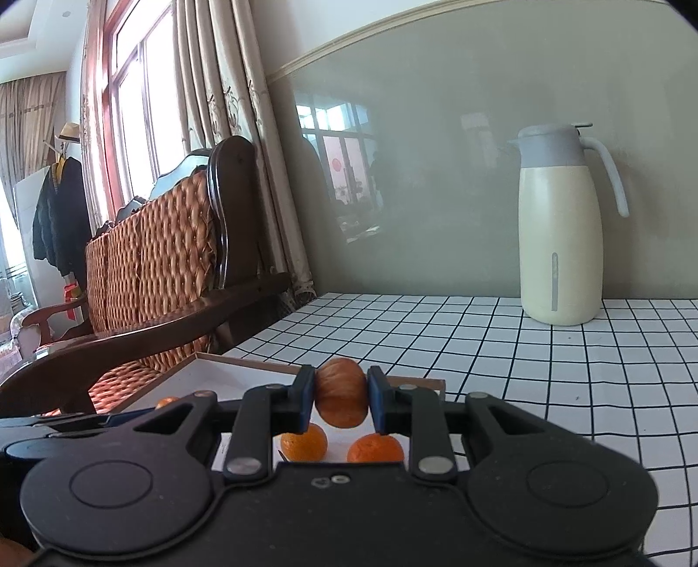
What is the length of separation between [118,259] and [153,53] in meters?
1.033

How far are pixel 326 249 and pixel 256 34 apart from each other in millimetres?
629

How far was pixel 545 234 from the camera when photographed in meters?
0.356

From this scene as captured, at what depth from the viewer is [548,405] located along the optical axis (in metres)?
0.252

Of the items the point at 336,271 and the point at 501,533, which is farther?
the point at 336,271

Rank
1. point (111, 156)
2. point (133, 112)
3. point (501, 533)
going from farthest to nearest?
1. point (111, 156)
2. point (133, 112)
3. point (501, 533)

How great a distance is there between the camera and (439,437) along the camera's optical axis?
0.067 m

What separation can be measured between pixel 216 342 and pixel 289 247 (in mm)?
271

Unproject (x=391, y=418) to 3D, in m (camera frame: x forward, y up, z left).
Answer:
(0.092, -0.036, -0.015)

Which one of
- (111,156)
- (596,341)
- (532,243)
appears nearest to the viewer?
(596,341)

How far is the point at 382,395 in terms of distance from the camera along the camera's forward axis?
101 millimetres

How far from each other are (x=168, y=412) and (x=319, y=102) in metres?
0.707

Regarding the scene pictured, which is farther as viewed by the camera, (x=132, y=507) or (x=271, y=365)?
(x=271, y=365)

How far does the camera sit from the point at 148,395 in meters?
0.339

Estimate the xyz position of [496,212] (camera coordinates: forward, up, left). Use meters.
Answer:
(0.503, 0.144, -0.263)

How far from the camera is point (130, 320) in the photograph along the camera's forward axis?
0.981 m

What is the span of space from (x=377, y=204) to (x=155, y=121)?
1230 millimetres

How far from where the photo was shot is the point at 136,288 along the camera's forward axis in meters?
0.938

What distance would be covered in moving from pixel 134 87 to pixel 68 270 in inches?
48.91

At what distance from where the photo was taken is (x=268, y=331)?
0.575 metres

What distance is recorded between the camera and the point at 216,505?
4.4 cm

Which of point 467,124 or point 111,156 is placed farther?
point 111,156

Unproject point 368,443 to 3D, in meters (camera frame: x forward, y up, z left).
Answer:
(0.222, -0.108, -0.019)
